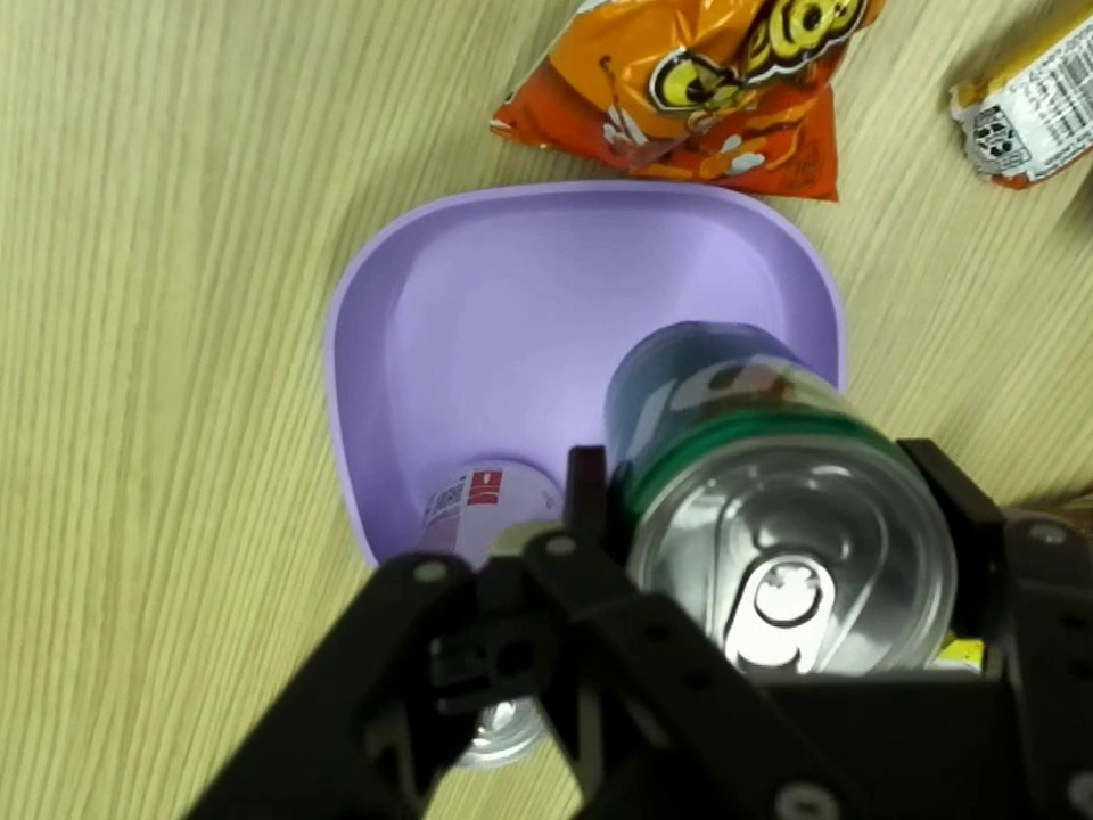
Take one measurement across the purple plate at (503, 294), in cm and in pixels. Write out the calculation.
Actual span ≈ 17.4 cm
Edges: (329, 411), (800, 234)
Apparent span = sqrt((800 - 329)^2 + (411 - 234)^2) = 503 px
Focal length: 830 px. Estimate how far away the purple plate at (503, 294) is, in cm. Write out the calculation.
Distance from the camera = focal length * actual span / apparent span = 830 * 17.4 / 503 = 28.7 cm
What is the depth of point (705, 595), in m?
0.141
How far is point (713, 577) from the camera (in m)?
0.140
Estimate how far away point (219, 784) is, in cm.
8.2
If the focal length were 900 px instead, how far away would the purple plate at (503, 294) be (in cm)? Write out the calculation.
Distance from the camera = focal length * actual span / apparent span = 900 * 17.4 / 503 = 31.1 cm
